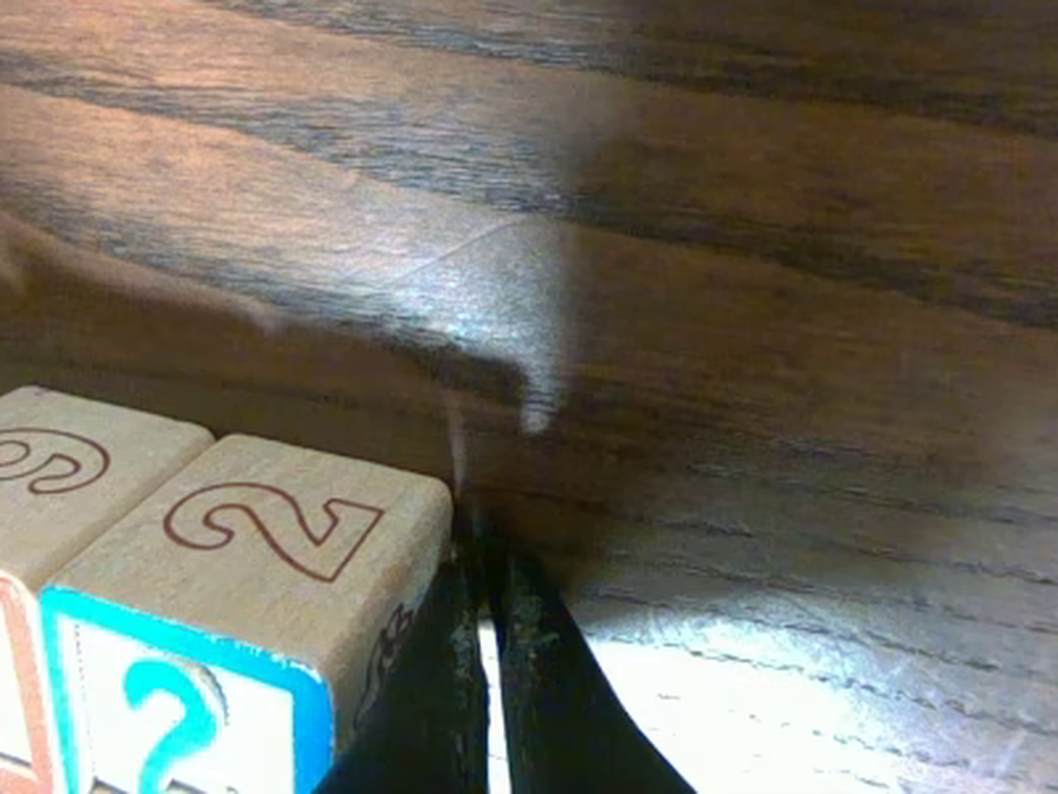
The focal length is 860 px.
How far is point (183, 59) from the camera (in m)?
0.09
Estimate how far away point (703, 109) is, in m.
0.07
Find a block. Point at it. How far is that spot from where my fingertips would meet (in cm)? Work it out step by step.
Where the fingertips would meet: at (464, 629), depth ≈ 9.5 cm
Block: at (225, 613), depth ≈ 7.3 cm
Ahead = object depth - fingertip depth = 7.3 - 9.5 = -2.2 cm
Right of the fingertips ≈ -2.0 cm
Down from the fingertips ≈ -0.9 cm
Distance = √(ahead² + right² + down²) = √((-2.2)² + (-2.0)² + (-0.9)²) = 3.1 cm
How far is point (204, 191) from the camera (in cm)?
9.2
